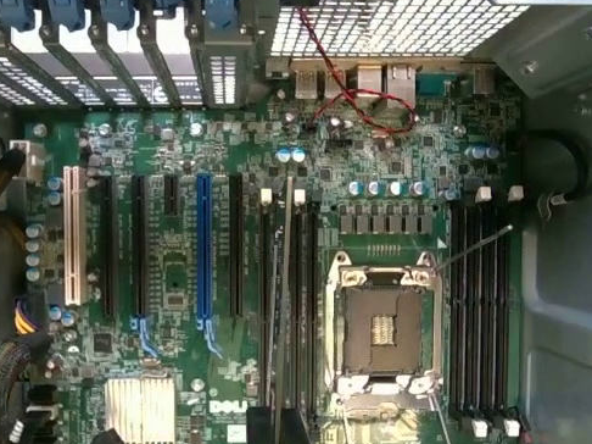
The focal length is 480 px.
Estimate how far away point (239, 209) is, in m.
0.302
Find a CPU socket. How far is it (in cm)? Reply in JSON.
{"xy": [383, 327], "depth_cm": 31.3}
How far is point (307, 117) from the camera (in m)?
0.309
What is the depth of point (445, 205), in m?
0.312
